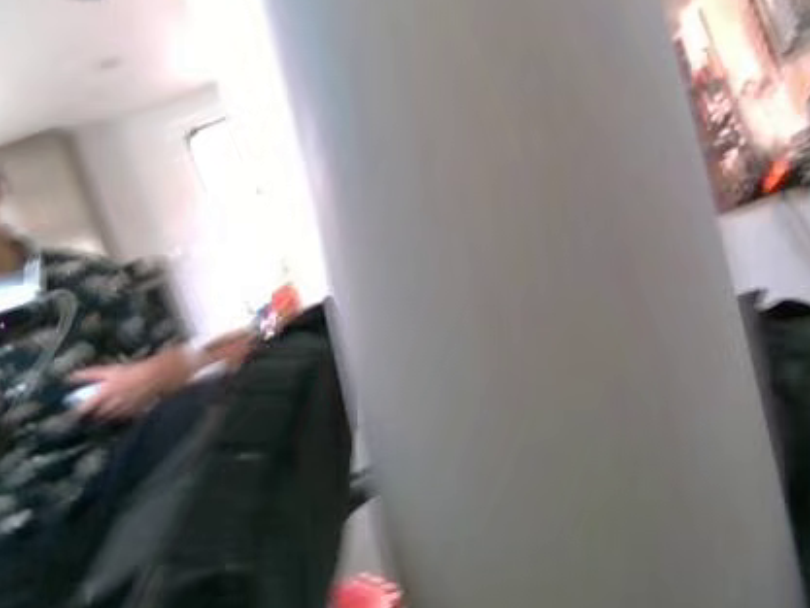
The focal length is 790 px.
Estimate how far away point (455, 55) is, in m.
0.063
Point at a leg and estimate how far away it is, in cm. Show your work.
Position in the image: (513, 276)
Edges: (334, 295), (712, 212)
Apparent size = sqrt((712 - 334)^2 + (295 - 212)^2) = 387 px
Actual size ≈ 3.2 cm
Distance = focal length * actual size / apparent size = 790 * 3.2 / 387 = 6.5 cm
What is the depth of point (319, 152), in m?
0.067
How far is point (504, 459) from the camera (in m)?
0.063
